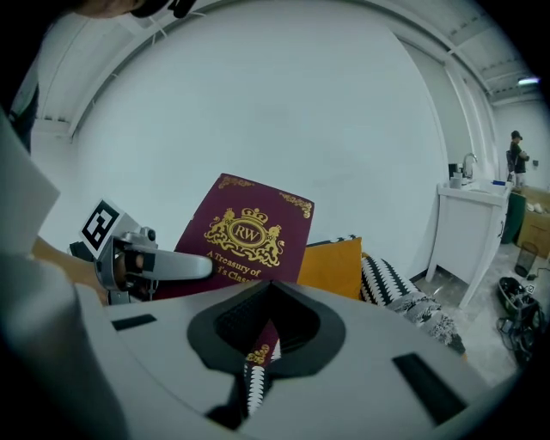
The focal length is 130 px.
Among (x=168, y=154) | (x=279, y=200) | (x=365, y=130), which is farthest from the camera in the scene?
(x=168, y=154)

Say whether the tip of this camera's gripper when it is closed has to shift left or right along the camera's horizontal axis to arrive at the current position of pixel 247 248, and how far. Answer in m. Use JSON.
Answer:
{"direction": "left", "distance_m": 0.021}

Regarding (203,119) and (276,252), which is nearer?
(276,252)

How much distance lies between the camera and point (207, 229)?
5.88 inches

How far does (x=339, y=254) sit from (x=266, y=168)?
51.3cm

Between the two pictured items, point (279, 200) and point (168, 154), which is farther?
point (168, 154)

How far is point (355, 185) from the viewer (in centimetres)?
59.1

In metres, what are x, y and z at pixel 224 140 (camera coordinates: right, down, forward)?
(-0.245, -0.403, 0.587)

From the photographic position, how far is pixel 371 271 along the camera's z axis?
17.97 inches

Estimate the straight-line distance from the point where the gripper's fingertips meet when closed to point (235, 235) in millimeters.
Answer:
66

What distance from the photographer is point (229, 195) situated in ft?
0.565

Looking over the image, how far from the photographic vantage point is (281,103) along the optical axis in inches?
20.86

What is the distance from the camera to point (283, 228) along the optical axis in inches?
6.28

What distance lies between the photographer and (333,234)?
2.111ft

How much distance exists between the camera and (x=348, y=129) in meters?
0.534

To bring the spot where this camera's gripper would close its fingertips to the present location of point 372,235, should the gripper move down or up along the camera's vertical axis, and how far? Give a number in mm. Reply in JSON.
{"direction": "down", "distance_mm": 50}

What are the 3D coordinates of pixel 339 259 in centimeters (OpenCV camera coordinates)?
(26.8, 16.8, 47.0)

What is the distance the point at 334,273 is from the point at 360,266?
123mm

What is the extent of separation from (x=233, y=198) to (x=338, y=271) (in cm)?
48.7

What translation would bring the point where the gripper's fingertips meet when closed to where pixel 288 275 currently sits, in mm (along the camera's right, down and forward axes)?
(25, 11, 30)

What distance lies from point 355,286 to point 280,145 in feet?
2.355

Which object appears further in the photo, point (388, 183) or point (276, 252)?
point (388, 183)

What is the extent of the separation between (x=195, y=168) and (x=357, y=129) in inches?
35.52

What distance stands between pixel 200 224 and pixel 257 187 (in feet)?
0.304

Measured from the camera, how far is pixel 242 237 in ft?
0.493

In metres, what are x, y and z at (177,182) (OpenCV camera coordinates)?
(-0.558, -0.210, 0.646)

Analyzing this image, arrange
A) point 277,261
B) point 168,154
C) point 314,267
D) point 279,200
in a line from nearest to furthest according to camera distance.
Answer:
point 277,261 → point 279,200 → point 314,267 → point 168,154
